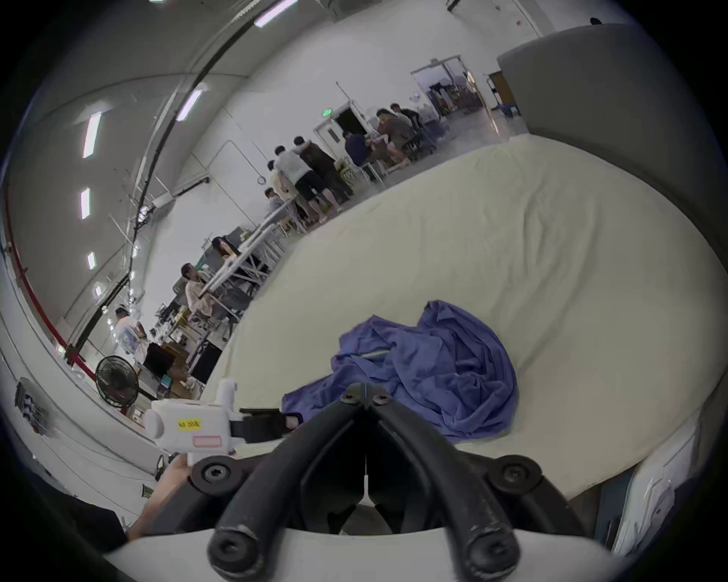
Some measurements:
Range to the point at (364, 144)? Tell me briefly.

Looking through the camera, the point at (364, 144) is about 3.36 meters away.

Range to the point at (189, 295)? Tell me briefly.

Looking through the camera, the point at (189, 295) is about 2.12 meters away.

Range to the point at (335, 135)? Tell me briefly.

Looking through the camera, the point at (335, 135) is about 5.68 meters away.

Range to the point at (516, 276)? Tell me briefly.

Looking through the camera, the point at (516, 276) is about 0.37 meters away.

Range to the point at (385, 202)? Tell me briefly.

Looking through the camera, the point at (385, 202) is about 1.12 meters away.

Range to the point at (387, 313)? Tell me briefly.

Looking through the camera, the point at (387, 313) is about 0.52 meters away.

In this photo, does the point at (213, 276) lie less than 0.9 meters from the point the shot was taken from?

No

